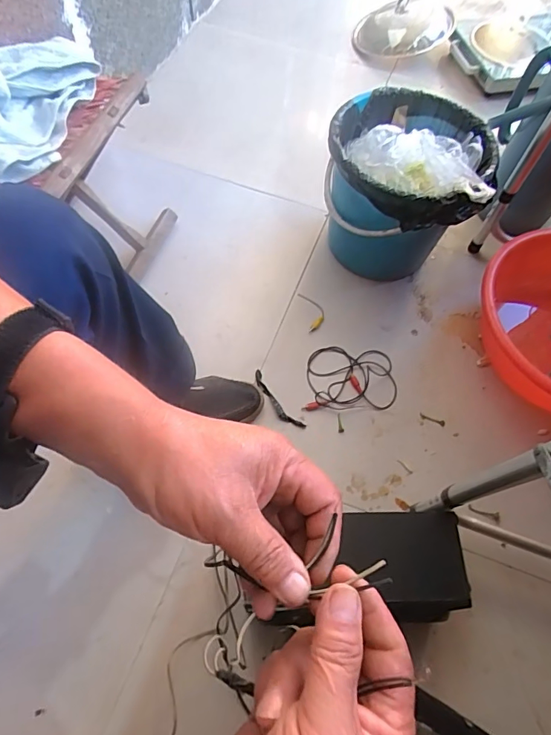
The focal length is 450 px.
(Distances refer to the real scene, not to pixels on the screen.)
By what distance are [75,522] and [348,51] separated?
1282 millimetres

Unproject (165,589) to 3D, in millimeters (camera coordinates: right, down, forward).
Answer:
(-158, 321, 646)

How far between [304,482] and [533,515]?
630 millimetres

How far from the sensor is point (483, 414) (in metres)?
0.780

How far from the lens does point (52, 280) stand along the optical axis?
0.331 m

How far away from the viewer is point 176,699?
1.900 ft

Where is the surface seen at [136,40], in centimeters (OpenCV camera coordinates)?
(-32.6, -76.6, 104.7)

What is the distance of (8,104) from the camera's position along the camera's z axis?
23.78 inches

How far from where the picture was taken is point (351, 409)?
30.85 inches

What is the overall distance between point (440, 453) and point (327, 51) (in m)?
1.088

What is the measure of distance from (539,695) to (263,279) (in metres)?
0.792

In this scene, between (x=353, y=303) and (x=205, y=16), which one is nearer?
(x=353, y=303)

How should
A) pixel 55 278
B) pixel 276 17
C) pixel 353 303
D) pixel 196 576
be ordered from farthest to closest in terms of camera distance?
pixel 276 17 > pixel 353 303 > pixel 196 576 > pixel 55 278

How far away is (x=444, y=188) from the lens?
697 millimetres

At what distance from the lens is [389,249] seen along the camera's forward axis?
2.782 ft

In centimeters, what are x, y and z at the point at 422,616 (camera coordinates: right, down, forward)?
(18.5, 31.5, 56.5)

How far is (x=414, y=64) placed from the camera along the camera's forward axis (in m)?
1.171

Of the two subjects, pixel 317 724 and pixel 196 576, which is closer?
pixel 317 724

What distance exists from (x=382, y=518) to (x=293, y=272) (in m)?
0.513

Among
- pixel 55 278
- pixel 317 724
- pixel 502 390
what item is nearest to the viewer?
pixel 317 724

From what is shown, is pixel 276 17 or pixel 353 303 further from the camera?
pixel 276 17

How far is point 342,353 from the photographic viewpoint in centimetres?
82.8

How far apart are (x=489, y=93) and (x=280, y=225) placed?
653 mm
